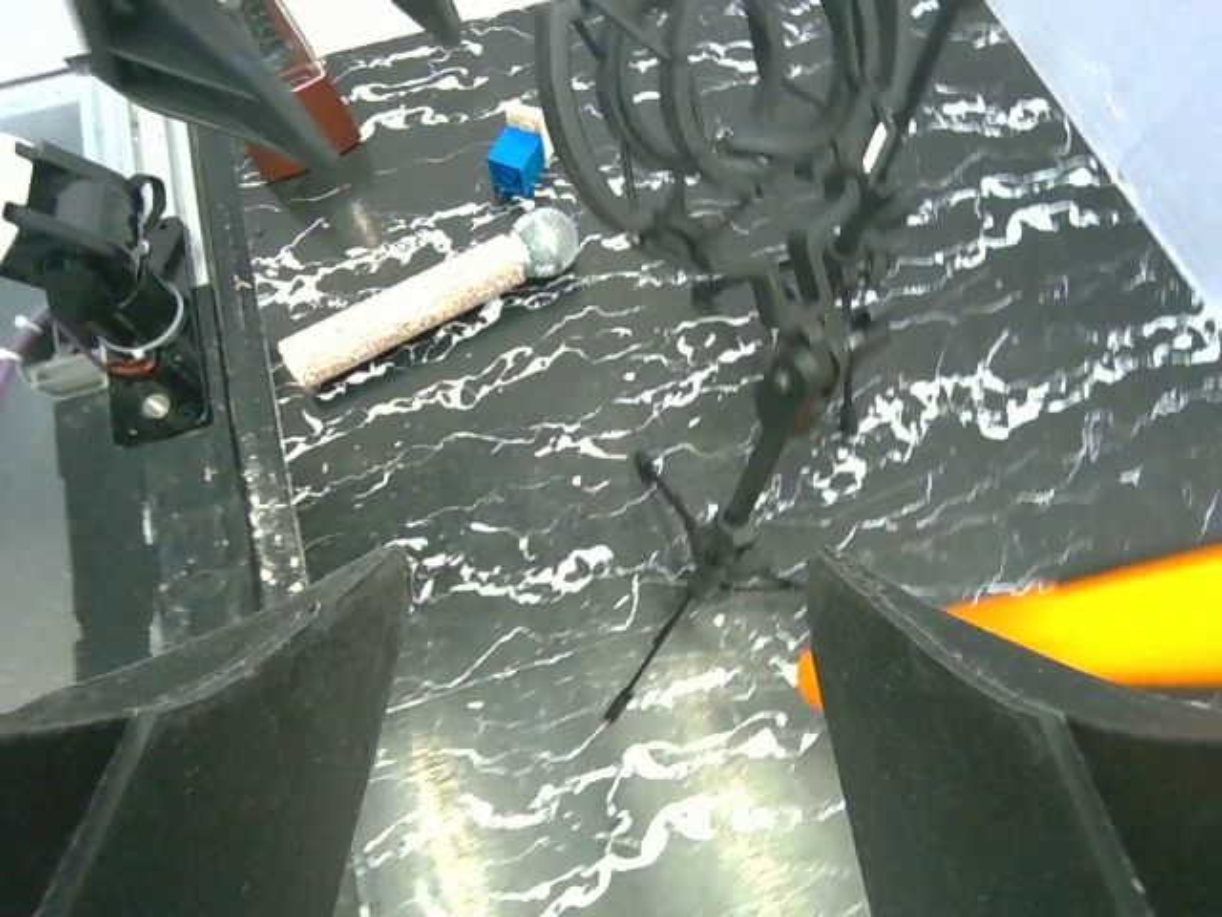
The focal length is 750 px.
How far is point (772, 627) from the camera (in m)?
0.49
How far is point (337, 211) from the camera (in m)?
0.62
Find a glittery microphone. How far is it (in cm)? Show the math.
Location: (541, 247)
Edges: (289, 371), (575, 227)
Size in the image = √((575 − 289)² + (371 − 227)²) = 320 px
Physical size ≈ 23.4 cm
Distance from the camera = focal length × physical size ÷ size in the image = 750 × 23.4 ÷ 320 = 54.8 cm
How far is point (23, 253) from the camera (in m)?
0.45
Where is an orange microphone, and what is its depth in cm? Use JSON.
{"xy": [1138, 625], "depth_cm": 19.3}
